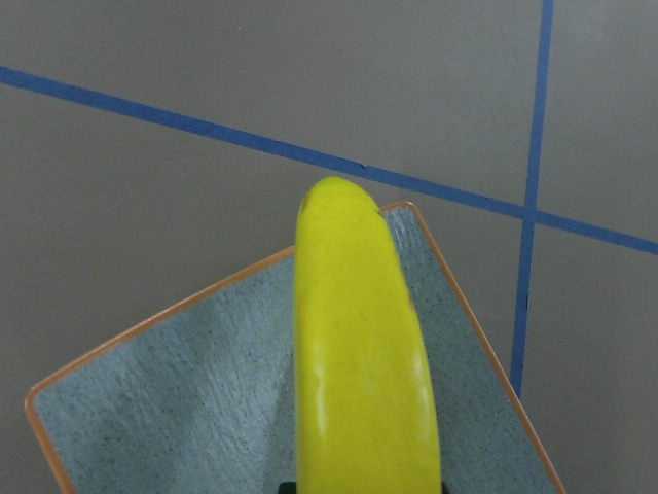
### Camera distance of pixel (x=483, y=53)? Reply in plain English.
Estimated at 36.4 centimetres.

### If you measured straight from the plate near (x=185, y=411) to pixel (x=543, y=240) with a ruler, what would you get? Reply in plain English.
It's about 27.4 centimetres.

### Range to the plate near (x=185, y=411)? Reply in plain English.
That's 23.0 centimetres.

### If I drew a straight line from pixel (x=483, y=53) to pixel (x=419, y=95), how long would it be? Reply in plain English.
I get 6.8 centimetres.

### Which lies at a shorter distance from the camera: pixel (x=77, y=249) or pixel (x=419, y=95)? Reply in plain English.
Looks like pixel (x=77, y=249).

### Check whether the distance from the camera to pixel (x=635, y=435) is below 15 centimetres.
No

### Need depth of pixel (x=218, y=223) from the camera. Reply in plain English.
It's about 29.3 centimetres away.

